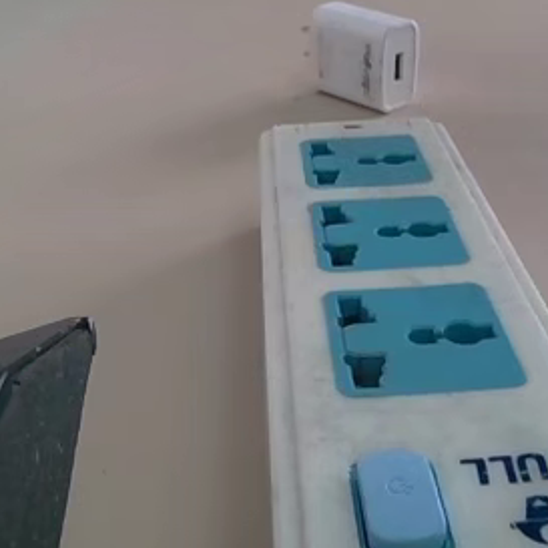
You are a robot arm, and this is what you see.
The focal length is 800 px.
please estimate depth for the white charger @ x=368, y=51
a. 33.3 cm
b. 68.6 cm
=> a
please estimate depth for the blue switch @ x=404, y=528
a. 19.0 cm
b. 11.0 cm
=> b
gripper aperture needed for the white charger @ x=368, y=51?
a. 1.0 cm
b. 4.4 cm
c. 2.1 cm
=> b
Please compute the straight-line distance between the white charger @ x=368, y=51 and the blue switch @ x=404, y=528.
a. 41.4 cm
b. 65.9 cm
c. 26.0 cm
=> c
